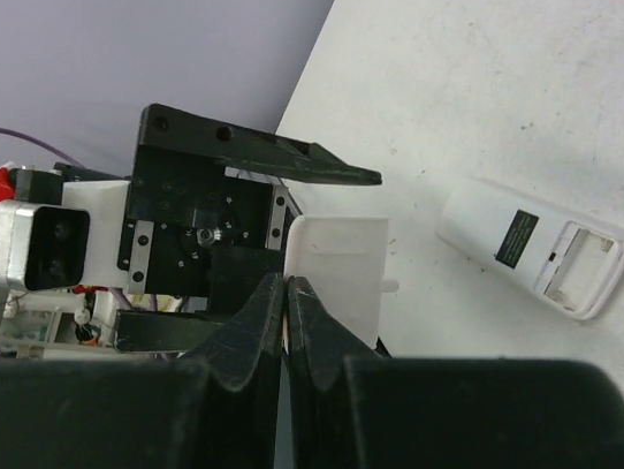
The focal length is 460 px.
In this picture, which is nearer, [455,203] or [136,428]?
[136,428]

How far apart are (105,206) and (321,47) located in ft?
1.592

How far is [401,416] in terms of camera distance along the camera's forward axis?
3.2 cm

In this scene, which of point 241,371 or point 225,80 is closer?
point 241,371

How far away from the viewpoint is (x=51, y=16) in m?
0.579

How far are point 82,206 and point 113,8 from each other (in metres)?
0.494

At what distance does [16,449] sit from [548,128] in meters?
0.351

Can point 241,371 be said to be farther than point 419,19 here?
No

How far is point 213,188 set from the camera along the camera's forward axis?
0.252m

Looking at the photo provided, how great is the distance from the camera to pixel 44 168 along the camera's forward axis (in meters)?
0.688

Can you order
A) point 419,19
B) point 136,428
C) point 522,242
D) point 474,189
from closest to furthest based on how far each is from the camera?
1. point 136,428
2. point 522,242
3. point 474,189
4. point 419,19

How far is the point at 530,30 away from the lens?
34.5cm

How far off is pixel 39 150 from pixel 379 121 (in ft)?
1.714

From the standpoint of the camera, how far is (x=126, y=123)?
0.692 meters

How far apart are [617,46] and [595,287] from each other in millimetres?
152

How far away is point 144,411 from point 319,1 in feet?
2.471

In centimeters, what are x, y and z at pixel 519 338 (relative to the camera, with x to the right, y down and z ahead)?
(13.7, 6.8, 30.4)

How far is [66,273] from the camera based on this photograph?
0.222m

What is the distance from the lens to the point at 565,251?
10.85 inches

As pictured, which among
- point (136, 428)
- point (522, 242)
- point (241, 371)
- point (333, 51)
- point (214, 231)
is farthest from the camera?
point (333, 51)

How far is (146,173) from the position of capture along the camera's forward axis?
235mm

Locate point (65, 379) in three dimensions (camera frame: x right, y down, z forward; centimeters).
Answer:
(-1.8, 1.1, 3.2)

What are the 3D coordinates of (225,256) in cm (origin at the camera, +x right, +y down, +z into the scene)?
(-5.0, 1.2, 25.7)
